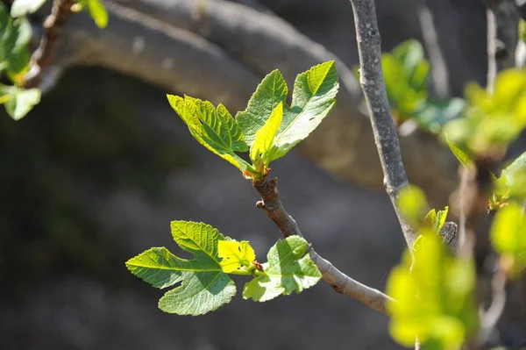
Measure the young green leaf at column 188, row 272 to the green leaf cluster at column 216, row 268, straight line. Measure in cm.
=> About 2.1cm, straight-line.
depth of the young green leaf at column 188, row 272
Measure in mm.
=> 723mm.
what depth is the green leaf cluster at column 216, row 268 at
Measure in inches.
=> The green leaf cluster at column 216, row 268 sits about 28.3in away.
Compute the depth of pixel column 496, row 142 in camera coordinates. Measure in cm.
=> The camera is 50.2cm from pixel column 496, row 142.
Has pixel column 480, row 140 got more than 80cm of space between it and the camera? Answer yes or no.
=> No
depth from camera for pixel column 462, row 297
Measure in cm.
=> Estimated at 49.2cm.
